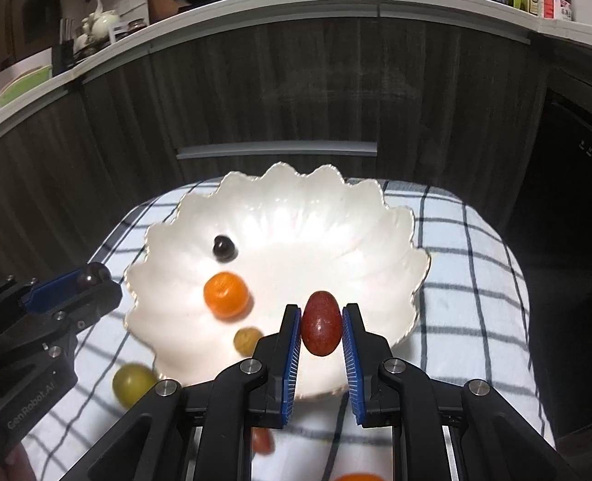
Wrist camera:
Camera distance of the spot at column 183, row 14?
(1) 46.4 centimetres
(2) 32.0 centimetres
(1)
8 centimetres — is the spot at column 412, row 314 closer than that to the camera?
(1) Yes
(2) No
(2)
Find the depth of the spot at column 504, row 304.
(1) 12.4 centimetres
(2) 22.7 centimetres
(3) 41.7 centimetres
(2)
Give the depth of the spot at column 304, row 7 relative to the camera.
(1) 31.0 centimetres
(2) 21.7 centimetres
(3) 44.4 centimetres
(3)
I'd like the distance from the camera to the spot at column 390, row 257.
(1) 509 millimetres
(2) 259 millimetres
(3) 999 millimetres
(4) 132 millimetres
(2)
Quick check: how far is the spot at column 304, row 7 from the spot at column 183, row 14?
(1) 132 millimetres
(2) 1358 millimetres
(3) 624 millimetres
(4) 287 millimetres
(4)
